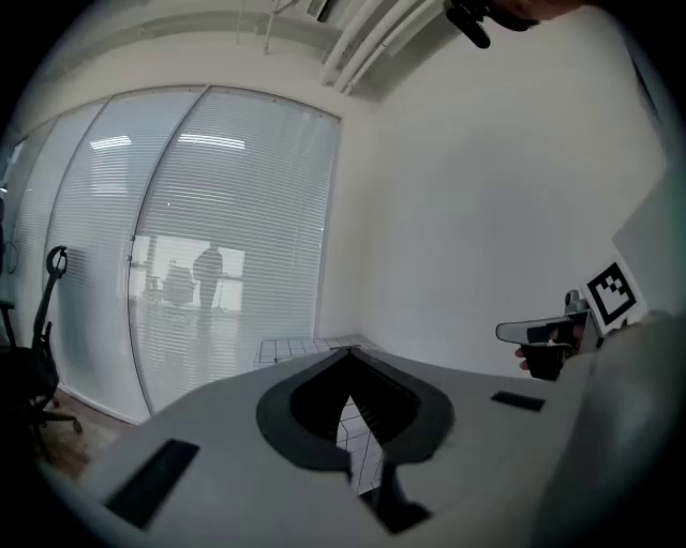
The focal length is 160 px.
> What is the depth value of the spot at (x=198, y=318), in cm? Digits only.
61.7
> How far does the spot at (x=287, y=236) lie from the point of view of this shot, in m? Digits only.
0.834
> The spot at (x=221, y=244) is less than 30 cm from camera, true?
Nope.
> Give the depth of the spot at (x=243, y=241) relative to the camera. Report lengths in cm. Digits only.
73.1
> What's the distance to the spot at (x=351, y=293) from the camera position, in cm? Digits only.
98.7
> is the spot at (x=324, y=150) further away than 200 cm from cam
Nope.
